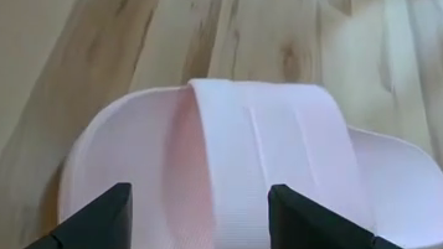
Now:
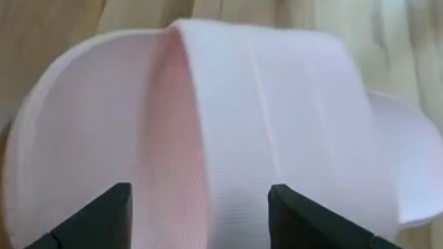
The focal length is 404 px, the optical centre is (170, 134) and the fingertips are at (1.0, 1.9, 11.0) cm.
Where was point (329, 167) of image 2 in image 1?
[315, 197]
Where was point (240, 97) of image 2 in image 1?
[239, 141]
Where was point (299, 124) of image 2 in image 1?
[290, 162]
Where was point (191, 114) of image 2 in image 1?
[202, 155]
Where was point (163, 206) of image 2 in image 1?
[179, 227]
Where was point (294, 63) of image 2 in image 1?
[286, 112]
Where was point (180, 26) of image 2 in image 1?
[194, 84]
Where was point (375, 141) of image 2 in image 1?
[357, 177]
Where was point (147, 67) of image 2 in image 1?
[169, 117]
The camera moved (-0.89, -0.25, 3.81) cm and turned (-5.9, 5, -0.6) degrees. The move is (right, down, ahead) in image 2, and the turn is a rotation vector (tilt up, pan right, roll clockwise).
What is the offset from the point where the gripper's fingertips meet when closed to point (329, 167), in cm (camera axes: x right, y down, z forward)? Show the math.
Same point in image 1: (315, 197)
Lens distortion: small
Without the rotation = (315, 197) rotated by (5.9, -5, 0.6) degrees = (275, 155)
Shift in x = 275 - 329 = -54 px
Pixels from centre = 275 - 170 = 105 px
Depth = (focal length * move right - pixels from centre * move ahead) / shift = (404 * (-0.89) - 105 * 3.81) / (-54) = (-359.56 - 400.05) / (-54) = -759.61 / (-54) = 14.1 cm
Right of the camera = (x - centre x) * depth / focal length = (329 - 170) * 14.1 / 404 = 5.5 cm
Down from the camera = (y - centre y) * depth / focal length = (167 - 134) * 14.1 / 404 = 1.2 cm
From the fingertips = (right, down, depth) - fingertips = (5.5, 1.2, 14.1) - (1.0, 1.9, 11.0) = (4.5, -0.7, 3.1) cm
Would closing now pinch that exact spot? no
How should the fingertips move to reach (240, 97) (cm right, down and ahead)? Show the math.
Same point in image 1: (239, 141)
Lens distortion: small
Without the rotation = (239, 141) rotated by (5.9, -5, 0.6) degrees = (203, 100)
Shift in x = 203 - 240 = -37 px
Pixels from centre = 203 - 170 = 33 px
Depth = (focal length * move right - pixels from centre * move ahead) / shift = (404 * (-0.89) - 33 * 3.81) / (-37) = (-359.56 - 125.73) / (-37) = -485.29 / (-37) = 13.1 cm
Right of the camera = (x - centre x) * depth / focal length = (240 - 170) * 13.1 / 404 = 2.3 cm
Down from the camera = (y - centre y) * depth / focal length = (97 - 134) * 13.1 / 404 = -1.2 cm
From the fingertips = (right, down, depth) - fingertips = (2.3, -1.2, 13.1) - (1.0, 1.9, 11.0) = (1.3, -3.1, 2.1) cm
Would closing now pinch that exact spot? no
